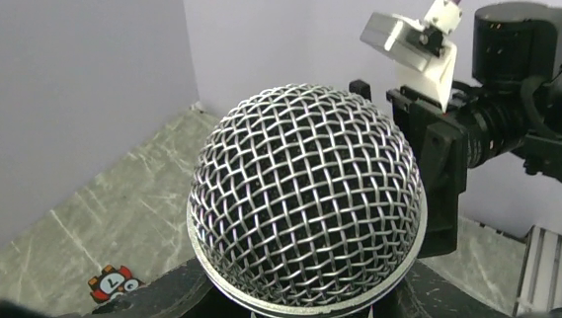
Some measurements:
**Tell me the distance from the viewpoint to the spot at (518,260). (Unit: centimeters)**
63.6 centimeters

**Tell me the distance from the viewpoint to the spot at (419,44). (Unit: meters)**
0.285 meters

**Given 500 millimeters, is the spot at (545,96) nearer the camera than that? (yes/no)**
Yes

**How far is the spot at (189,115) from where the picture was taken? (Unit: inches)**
35.7 inches

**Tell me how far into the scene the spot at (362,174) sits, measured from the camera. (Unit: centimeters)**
7.9 centimeters

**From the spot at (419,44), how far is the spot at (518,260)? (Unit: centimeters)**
51.3 centimeters

